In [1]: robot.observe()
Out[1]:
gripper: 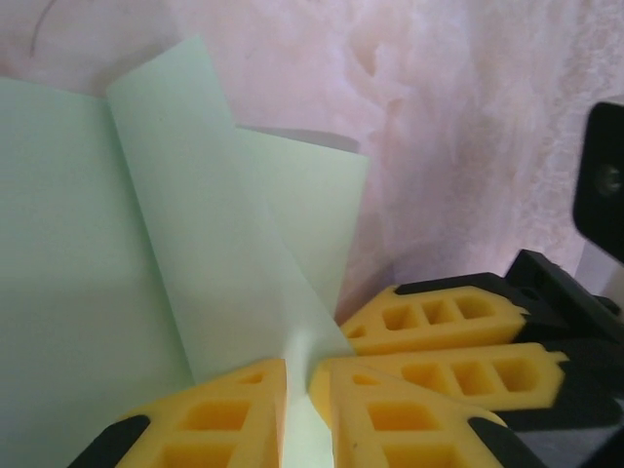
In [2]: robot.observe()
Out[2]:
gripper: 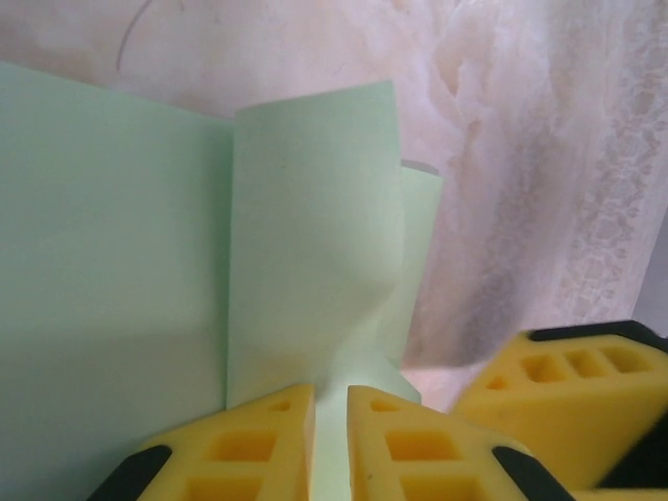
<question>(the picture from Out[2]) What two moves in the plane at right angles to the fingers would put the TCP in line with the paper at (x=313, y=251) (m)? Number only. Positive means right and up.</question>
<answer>[-0.003, 0.040]</answer>
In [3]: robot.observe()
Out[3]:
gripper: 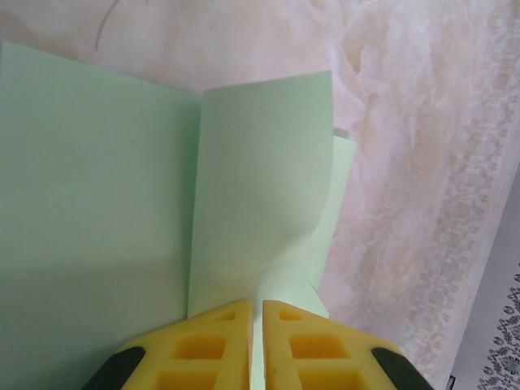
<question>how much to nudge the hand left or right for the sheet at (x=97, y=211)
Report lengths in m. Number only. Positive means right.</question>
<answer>-0.028</answer>
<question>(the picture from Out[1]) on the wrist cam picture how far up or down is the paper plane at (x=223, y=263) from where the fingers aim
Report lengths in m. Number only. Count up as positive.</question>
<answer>0.030</answer>
